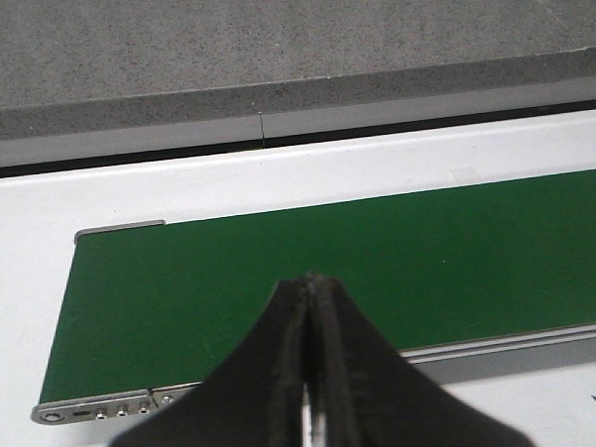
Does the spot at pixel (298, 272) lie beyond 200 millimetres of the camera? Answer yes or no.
Yes.
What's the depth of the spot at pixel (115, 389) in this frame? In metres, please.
0.343 metres.
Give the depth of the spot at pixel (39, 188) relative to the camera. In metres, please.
0.571 metres.
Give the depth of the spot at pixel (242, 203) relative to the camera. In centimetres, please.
54.1 centimetres.
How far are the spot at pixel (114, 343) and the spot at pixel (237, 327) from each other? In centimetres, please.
9.0 centimetres.
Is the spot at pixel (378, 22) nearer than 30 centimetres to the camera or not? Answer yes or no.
No.
